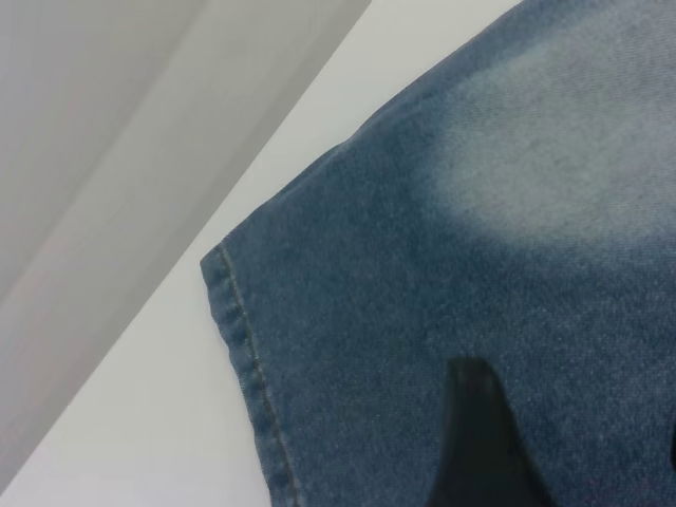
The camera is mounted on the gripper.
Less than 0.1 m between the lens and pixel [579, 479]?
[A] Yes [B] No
B
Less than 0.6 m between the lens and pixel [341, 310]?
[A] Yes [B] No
A
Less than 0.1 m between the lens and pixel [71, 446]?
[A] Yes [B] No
B
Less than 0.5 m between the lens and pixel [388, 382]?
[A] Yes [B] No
A
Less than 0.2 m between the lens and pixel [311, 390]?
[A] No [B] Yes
A
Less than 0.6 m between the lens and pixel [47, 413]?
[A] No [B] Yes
B
